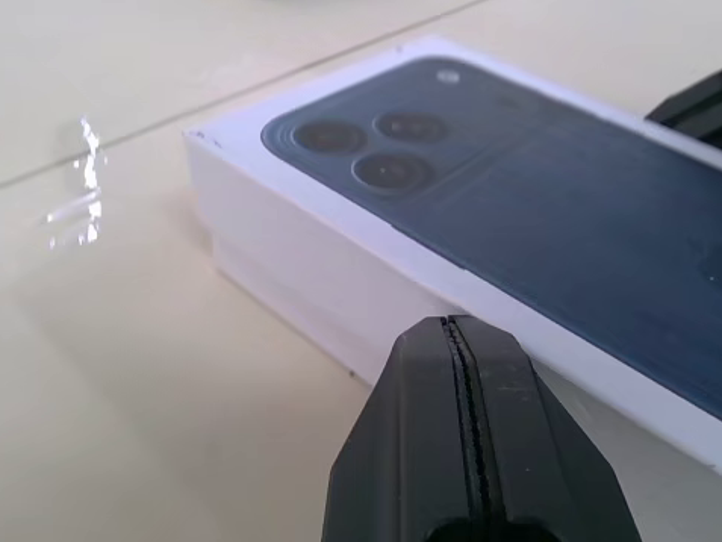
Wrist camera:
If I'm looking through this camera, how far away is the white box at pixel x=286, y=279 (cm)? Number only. 13.7
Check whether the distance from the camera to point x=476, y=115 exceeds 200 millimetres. no
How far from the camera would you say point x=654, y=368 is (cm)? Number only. 8.8
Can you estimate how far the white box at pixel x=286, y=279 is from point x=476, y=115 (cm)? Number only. 6.3
